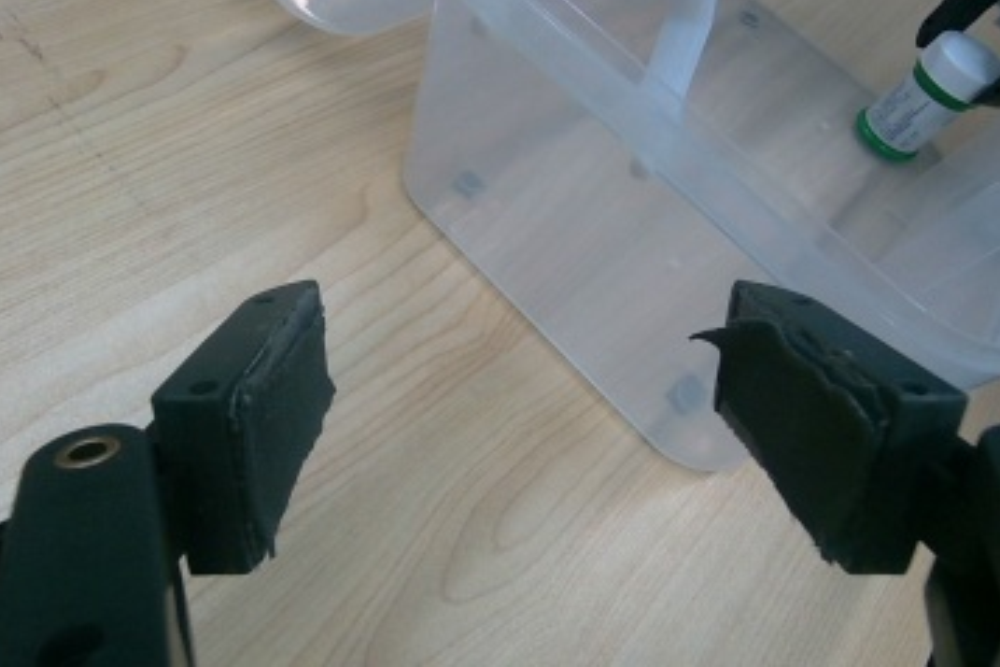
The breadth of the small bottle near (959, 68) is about 3.0 cm.
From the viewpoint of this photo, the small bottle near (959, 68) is 29.4 cm away.
